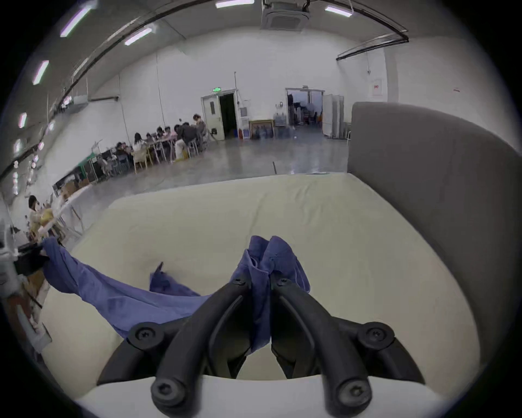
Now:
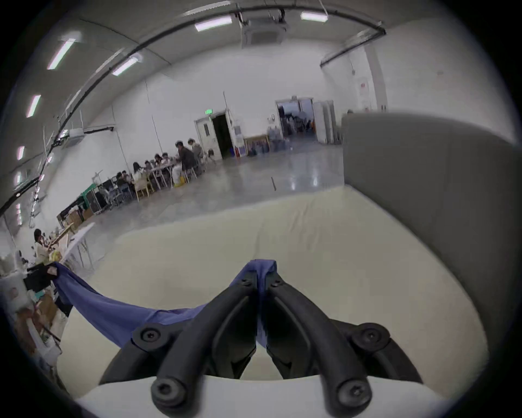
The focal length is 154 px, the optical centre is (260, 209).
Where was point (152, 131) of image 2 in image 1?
[157, 104]
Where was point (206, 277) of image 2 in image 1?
[201, 238]
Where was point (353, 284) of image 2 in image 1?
[353, 259]
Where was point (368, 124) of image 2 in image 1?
[378, 115]
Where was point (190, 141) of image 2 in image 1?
[195, 117]
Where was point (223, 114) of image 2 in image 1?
[231, 94]
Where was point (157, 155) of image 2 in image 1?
[159, 128]
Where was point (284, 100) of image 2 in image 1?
[295, 88]
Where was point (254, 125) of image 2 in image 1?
[261, 108]
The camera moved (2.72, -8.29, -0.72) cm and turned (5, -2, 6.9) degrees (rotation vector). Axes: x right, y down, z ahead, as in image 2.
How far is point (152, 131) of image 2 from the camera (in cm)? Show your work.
In image 1: (157, 104)
Lens distortion: too large to triangulate
Depth by eye ~ 540.6 cm
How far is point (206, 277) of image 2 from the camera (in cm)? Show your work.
In image 1: (201, 238)
Lens distortion: too large to triangulate
Depth by eye ~ 54.2 cm
